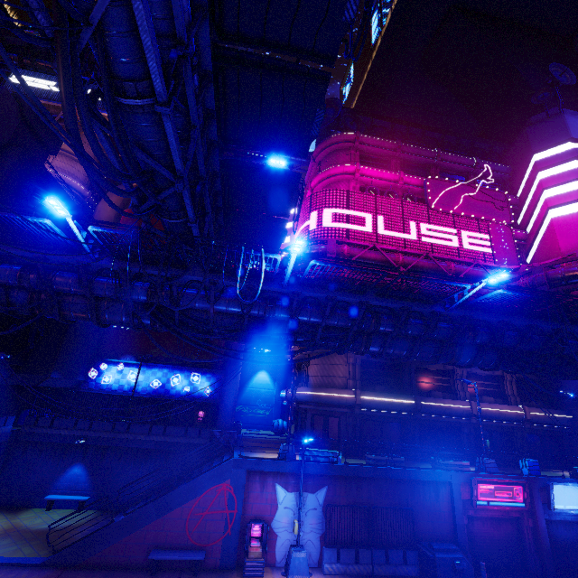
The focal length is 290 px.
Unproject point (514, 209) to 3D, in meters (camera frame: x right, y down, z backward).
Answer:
(26.49, -9.29, -33.97)

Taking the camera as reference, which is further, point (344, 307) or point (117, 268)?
point (344, 307)

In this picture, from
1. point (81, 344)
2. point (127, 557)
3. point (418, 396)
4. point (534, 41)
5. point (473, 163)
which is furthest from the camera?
point (534, 41)

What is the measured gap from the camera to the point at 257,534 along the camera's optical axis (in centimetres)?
1454

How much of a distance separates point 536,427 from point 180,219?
32308mm

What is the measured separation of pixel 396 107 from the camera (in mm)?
61688

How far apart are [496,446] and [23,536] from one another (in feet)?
108

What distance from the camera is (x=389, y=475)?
16.5 metres

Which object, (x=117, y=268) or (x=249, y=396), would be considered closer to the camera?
(x=117, y=268)

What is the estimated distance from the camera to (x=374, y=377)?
24.8m

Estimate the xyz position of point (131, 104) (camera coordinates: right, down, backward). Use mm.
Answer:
(-3726, -4366, -6832)

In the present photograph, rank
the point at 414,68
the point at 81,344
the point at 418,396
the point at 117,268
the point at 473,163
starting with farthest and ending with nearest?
the point at 414,68 > the point at 473,163 > the point at 81,344 > the point at 418,396 > the point at 117,268

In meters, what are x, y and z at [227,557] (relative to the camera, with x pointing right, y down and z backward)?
(-3.00, 13.03, -14.02)

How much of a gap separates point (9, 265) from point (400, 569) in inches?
907

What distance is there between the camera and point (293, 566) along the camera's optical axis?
13680 millimetres

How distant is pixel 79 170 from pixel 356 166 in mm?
37766

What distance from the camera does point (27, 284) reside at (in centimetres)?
1165

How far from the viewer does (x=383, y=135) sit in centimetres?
4316

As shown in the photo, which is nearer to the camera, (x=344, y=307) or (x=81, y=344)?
(x=344, y=307)

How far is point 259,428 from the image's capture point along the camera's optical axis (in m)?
33.8

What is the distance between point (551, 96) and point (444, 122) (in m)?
33.5

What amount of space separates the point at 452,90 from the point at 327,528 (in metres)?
65.4

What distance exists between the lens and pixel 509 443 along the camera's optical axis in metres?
24.8
